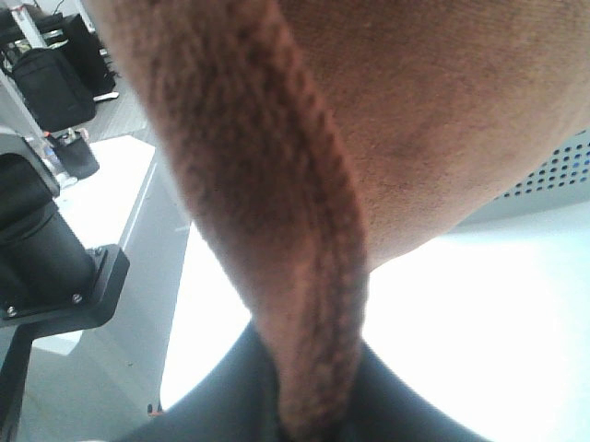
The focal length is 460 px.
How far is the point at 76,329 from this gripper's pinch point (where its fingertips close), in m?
0.543

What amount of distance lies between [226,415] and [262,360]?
0.018 metres

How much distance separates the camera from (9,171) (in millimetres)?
472

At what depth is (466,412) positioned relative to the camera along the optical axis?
0.336 m

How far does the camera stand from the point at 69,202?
140.7cm

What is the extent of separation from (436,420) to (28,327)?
61.4 centimetres

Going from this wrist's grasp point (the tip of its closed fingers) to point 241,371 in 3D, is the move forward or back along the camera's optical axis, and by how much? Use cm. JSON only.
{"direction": "back", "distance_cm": 4.1}

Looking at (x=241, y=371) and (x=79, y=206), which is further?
(x=79, y=206)

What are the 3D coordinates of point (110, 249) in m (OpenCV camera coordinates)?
(-0.257, 0.061, 0.645)

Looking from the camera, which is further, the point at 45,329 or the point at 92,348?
the point at 92,348

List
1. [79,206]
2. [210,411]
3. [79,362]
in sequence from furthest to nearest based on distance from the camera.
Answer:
[79,206]
[79,362]
[210,411]

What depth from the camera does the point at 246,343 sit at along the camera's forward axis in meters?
0.089

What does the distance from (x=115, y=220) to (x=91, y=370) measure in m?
0.616

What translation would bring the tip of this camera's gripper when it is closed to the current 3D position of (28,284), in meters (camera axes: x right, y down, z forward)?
(-0.312, 0.061, 0.423)

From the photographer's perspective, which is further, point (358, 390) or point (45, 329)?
point (45, 329)

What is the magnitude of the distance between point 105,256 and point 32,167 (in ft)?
0.604

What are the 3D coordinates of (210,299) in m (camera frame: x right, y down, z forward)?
(-0.082, 0.092, 0.447)

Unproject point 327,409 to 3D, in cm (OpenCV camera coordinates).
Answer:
(0.5, 3.3, 7.6)

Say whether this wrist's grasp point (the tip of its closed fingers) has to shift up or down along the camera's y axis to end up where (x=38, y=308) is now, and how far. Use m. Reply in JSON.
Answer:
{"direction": "down", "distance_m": 0.095}

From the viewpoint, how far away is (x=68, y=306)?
571mm

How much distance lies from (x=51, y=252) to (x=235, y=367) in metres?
0.536

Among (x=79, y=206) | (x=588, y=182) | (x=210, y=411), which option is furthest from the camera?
(x=79, y=206)

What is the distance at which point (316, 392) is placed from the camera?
0.077 metres

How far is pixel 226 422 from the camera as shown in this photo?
0.064 m

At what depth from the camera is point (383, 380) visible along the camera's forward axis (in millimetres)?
77

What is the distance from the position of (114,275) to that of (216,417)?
1.961ft

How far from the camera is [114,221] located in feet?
4.291
